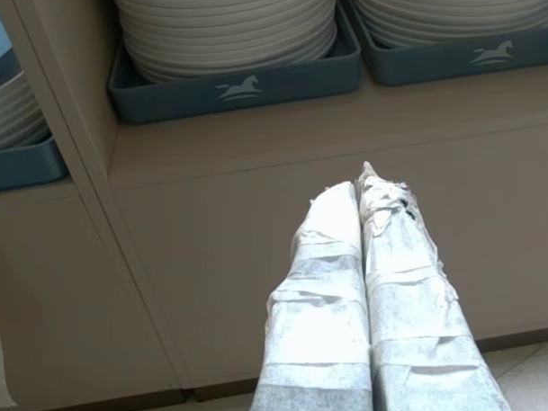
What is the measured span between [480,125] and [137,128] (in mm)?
343

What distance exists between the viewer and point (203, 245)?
2.015 feet

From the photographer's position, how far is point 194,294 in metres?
0.662

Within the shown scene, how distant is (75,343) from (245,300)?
0.699ft

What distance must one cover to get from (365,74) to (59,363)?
507mm

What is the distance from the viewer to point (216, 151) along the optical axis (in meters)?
0.565

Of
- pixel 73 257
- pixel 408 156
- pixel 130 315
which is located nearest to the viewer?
pixel 408 156

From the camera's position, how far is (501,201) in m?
0.607

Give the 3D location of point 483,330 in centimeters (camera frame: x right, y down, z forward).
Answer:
(28.2, 16.9, 75.6)

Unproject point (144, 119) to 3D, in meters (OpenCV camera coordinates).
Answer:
(-0.133, -0.088, 0.610)

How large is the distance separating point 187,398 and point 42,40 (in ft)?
1.755

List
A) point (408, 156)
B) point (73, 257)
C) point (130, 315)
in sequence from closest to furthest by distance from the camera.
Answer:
point (408, 156) < point (73, 257) < point (130, 315)

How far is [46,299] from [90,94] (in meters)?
0.242

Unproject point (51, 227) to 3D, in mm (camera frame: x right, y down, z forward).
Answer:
(-218, 23, 583)

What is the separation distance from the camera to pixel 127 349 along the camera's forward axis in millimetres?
719

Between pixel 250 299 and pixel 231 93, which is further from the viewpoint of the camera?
pixel 250 299

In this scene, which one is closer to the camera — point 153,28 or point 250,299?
point 153,28

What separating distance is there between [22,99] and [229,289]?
0.941ft

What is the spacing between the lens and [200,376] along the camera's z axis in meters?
0.771

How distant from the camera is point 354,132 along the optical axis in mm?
558

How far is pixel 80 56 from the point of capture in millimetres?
537

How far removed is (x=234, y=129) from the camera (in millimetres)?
588

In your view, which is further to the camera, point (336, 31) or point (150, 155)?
point (336, 31)
